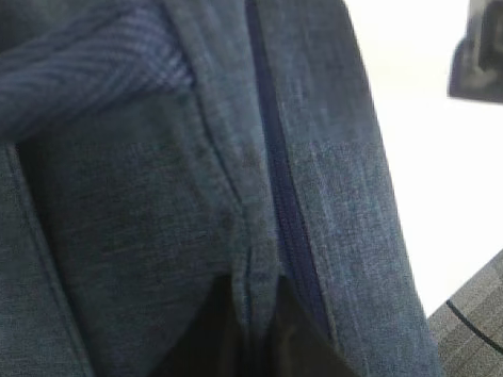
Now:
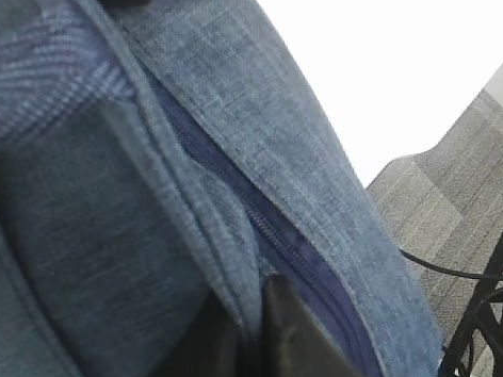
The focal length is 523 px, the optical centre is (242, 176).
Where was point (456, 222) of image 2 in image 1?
[496, 284]
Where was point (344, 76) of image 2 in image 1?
[485, 138]
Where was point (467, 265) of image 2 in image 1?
[498, 331]
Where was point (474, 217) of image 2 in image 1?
out of view
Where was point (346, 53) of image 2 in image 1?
[491, 114]
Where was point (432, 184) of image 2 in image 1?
hidden
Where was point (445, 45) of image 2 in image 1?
out of view
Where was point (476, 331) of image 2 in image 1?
out of view
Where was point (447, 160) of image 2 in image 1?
hidden
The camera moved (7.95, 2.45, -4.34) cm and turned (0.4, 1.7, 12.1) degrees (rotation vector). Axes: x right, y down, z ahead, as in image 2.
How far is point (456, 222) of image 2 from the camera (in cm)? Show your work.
In image 1: (496, 284)
Lens distortion: small
Corrected for the turn = (496, 284) rotated by (-0.4, -1.7, -12.1) degrees = (494, 233)
Shift in x = 494 − 456 = 38 px
Pixels from centre = 494 − 242 = 252 px
Depth = (focal length × move right − pixels from centre × move ahead) / shift = (523 × 7.95 − 252 × (-4.34)) / 38 = (4157.85 − (-1093.68)) / 38 = 5251.53 / 38 = 138.2 cm
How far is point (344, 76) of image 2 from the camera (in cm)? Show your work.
In image 1: (485, 138)
Lens distortion: small
Corrected for the turn = (485, 138) rotated by (-0.4, -1.7, -12.1) degrees = (454, 94)
Shift in x = 454 − 344 = 110 px
Pixels from centre = 454 − 242 = 212 px
Depth = (focal length × move right − pixels from centre × move ahead) / shift = (523 × 7.95 − 212 × (-4.34)) / 110 = (4157.85 − (-920.08)) / 110 = 5077.93 / 110 = 46.2 cm
